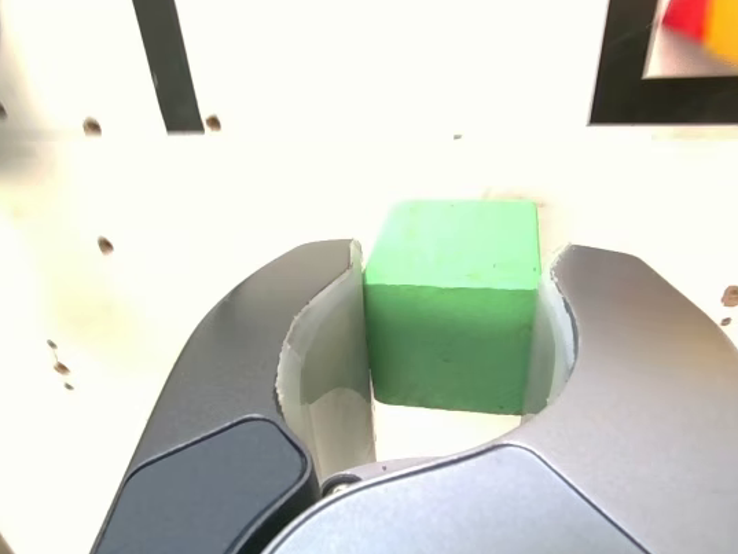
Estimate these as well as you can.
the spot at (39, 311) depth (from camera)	33.5 centimeters
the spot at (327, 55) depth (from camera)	22.7 centimeters
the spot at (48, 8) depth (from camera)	23.8 centimeters
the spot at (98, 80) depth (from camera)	25.0 centimeters
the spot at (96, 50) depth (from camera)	24.3 centimeters
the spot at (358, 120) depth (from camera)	23.8 centimeters
